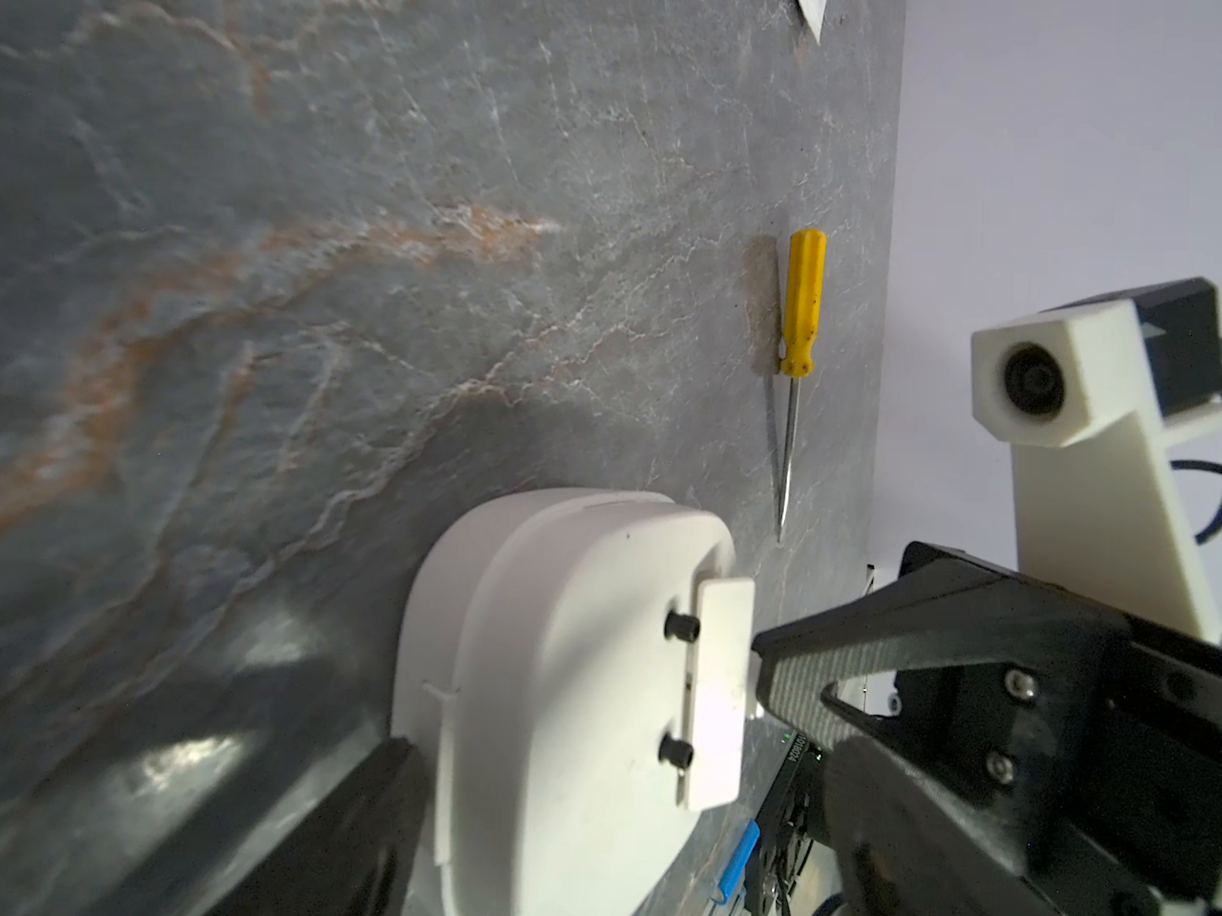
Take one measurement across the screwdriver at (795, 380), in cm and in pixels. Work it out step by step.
True size: about 16.0 cm
Endpoints: (780, 542), (810, 228)
Size in the image = sqrt((810 - 780)^2 + (542 - 228)^2) = 315 px
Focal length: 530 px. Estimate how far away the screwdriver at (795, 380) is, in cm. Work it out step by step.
Distance from the camera = focal length * true size / size in the image = 530 * 16.0 / 315 = 26.9 cm
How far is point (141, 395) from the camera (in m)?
0.073
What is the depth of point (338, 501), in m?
0.097
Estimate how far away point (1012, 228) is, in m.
0.490
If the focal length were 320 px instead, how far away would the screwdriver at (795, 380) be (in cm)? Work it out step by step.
Distance from the camera = focal length * true size / size in the image = 320 * 16.0 / 315 = 16.3 cm
